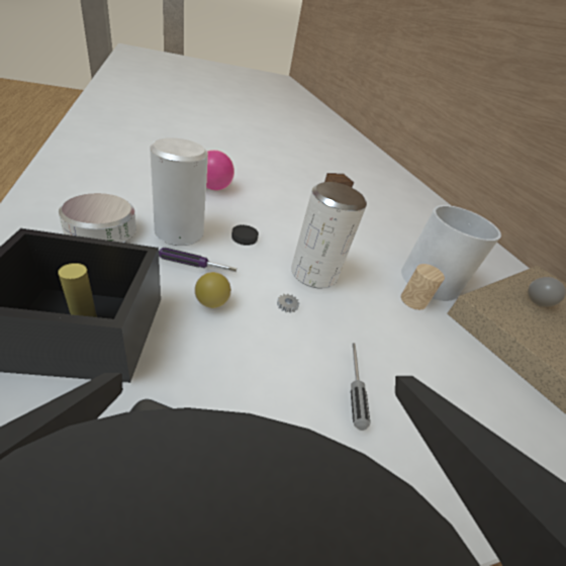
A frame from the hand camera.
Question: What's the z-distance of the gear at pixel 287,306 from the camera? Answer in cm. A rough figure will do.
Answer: 39 cm

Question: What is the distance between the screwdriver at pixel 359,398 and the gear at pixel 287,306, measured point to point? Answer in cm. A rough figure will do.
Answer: 13 cm

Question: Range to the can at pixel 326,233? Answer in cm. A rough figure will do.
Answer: 38 cm

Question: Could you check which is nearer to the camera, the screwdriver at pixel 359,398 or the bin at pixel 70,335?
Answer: the bin

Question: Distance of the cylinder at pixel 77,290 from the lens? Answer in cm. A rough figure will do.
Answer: 28 cm

